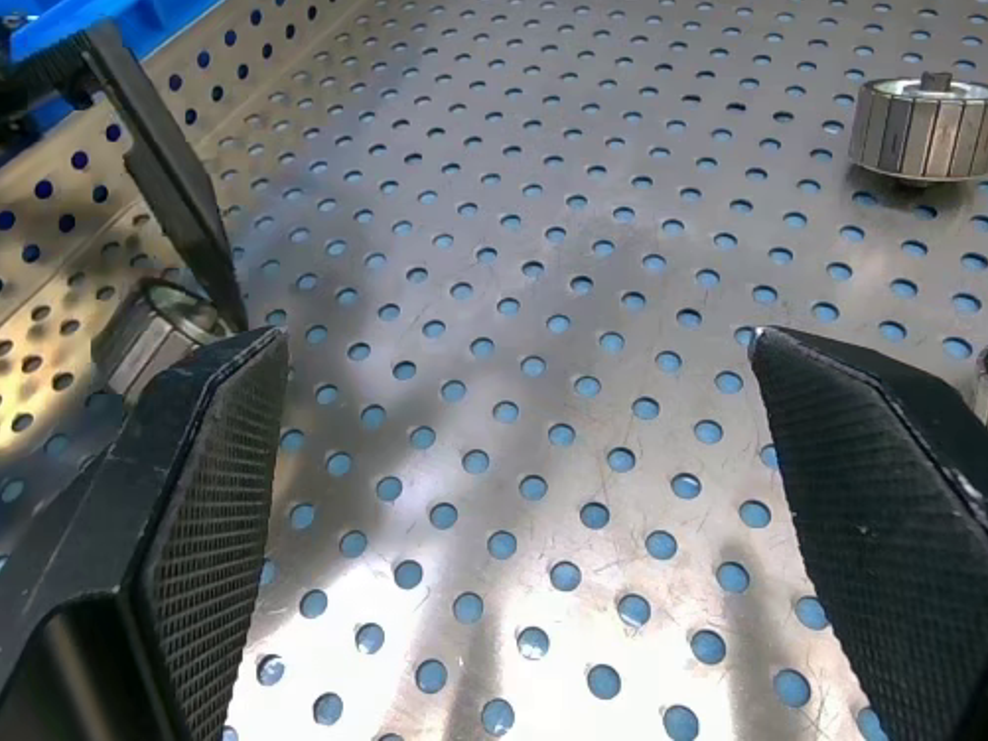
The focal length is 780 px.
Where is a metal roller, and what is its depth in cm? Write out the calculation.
Position in the image: (931, 129)
Edge pixels: (918, 183), (940, 73)
Span in the image = √((940 − 918)² + (183 − 73)²) = 112 px
Real span ≈ 3.1 cm
Distance from the camera = focal length × real span ÷ span in the image = 780 × 3.1 ÷ 112 = 21.6 cm
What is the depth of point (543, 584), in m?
0.170
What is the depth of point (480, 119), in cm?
28.5
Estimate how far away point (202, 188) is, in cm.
19.2
